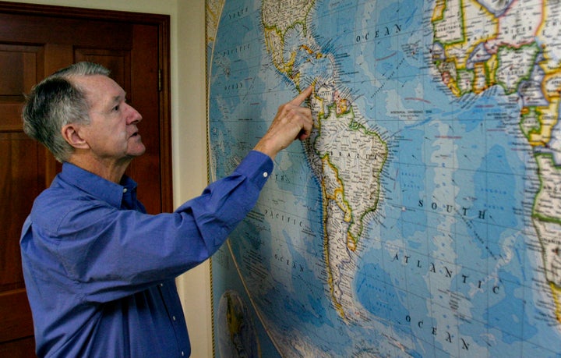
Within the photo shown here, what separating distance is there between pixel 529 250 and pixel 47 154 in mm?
1936

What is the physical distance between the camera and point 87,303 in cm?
120

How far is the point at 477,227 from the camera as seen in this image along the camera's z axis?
91 centimetres

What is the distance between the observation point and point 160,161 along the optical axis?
233 cm

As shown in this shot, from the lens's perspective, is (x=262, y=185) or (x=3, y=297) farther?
(x=3, y=297)

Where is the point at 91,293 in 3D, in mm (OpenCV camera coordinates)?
(-447, 271, 1169)

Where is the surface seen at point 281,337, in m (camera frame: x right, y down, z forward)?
(0.00, 0.50, 1.55)

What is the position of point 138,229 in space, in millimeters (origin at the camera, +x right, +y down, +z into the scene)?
(-316, 113, 1099)

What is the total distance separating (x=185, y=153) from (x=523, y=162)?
1.65 m

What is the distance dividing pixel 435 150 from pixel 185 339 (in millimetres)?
910

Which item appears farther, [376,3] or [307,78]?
[307,78]

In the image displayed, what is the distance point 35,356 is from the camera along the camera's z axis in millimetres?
2162

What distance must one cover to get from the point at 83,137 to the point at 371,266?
2.70ft

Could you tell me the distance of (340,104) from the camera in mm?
1206

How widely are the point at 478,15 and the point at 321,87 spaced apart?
0.47m

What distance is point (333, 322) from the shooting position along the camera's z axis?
131cm

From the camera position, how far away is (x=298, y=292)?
144 cm

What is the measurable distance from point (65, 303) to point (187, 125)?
1.11 m

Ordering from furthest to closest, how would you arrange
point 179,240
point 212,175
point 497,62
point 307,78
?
point 212,175 > point 307,78 > point 179,240 > point 497,62

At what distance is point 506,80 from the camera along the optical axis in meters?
0.84

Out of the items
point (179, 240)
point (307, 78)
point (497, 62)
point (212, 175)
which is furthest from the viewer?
point (212, 175)

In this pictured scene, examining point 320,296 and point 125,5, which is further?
point 125,5

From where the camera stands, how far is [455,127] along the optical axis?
933mm
